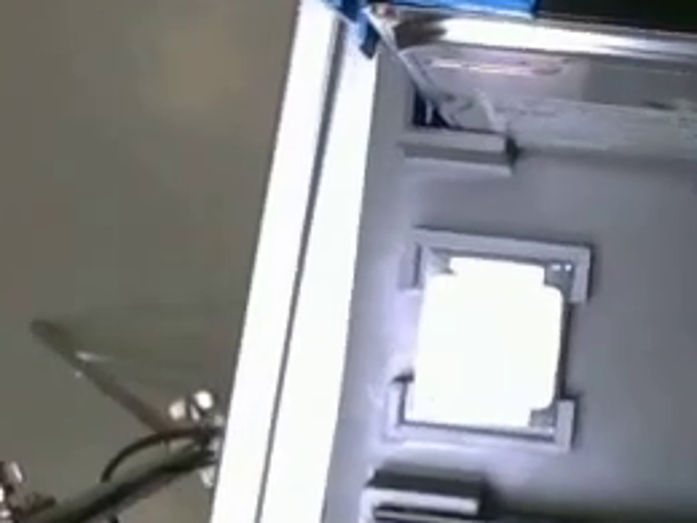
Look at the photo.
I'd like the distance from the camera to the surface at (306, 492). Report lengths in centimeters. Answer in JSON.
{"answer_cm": 35.4}

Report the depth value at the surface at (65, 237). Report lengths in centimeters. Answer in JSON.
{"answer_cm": 127.1}

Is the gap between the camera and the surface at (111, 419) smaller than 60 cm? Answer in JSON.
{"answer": false}

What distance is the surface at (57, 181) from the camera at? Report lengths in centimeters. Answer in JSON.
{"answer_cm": 127.5}

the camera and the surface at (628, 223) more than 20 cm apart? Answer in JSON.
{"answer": true}

